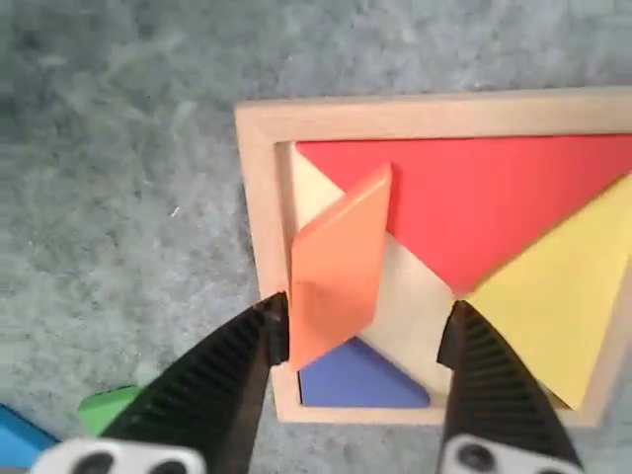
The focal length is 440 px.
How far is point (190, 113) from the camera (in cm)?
12.8
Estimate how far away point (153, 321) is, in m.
0.16
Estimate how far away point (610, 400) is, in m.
0.17
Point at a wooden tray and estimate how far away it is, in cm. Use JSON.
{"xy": [259, 248], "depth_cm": 14.0}
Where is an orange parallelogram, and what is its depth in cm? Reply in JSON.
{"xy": [336, 268], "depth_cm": 13.7}
